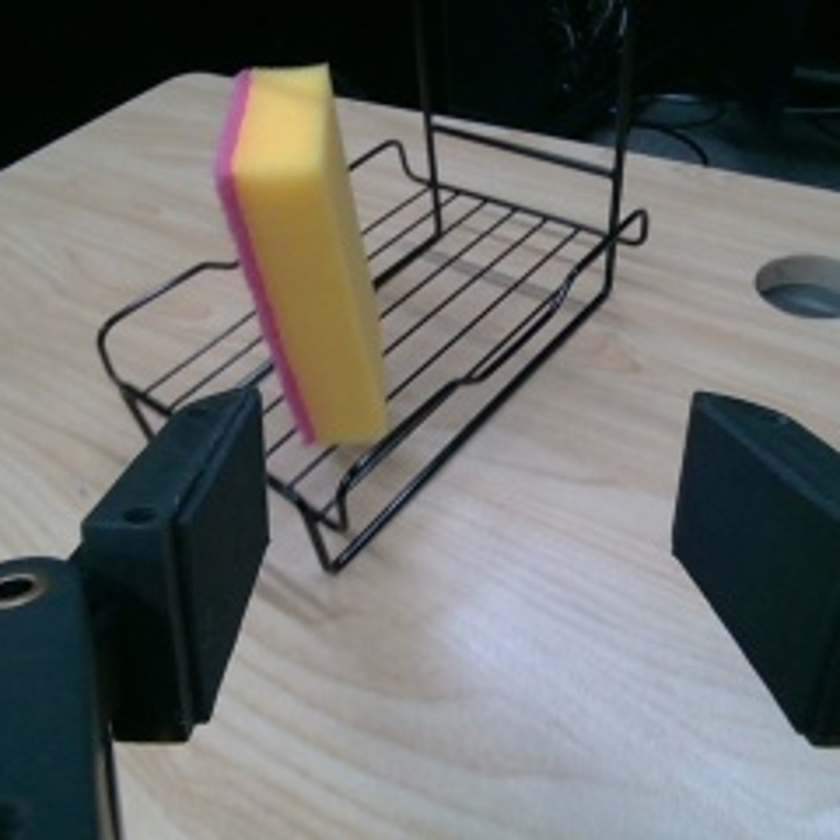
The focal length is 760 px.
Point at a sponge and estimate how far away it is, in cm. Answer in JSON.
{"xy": [281, 155], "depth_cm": 20.0}
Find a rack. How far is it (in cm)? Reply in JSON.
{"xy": [491, 271], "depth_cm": 39.5}
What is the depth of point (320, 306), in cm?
22.7
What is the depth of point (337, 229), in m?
0.210
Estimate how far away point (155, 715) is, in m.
0.075
